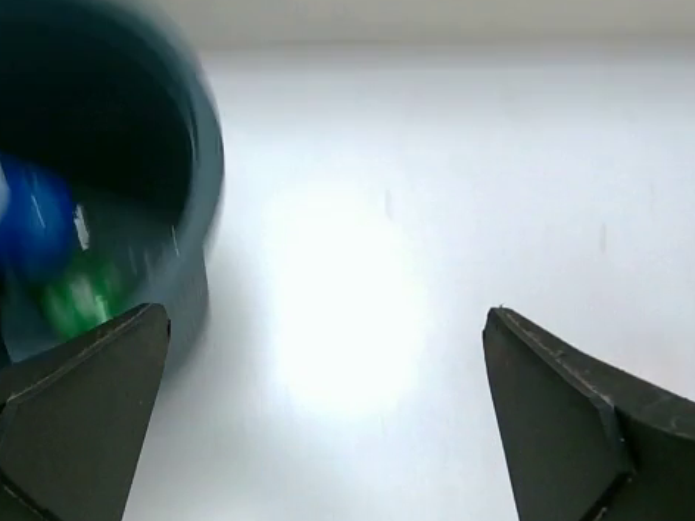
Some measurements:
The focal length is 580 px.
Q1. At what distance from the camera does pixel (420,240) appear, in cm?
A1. Its depth is about 53.2 centimeters.

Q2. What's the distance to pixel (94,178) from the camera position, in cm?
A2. I'd estimate 46.8 centimeters.

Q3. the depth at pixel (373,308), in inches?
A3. I'd say 19.9 inches.

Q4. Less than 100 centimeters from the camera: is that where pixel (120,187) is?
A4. Yes.

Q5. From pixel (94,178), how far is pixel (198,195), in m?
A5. 0.224 meters

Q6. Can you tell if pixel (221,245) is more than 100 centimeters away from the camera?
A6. No.

